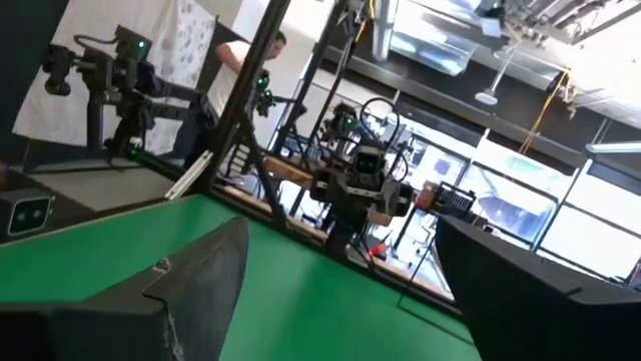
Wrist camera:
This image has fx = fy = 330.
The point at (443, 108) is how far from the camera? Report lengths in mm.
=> ~4493 mm
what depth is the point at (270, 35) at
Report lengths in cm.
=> ~74.8 cm
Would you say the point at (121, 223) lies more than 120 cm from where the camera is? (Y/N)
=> N
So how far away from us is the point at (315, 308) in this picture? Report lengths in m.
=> ~0.537 m
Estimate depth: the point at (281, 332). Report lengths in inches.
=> ~16.9 in
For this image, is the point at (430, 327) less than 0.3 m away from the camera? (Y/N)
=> N
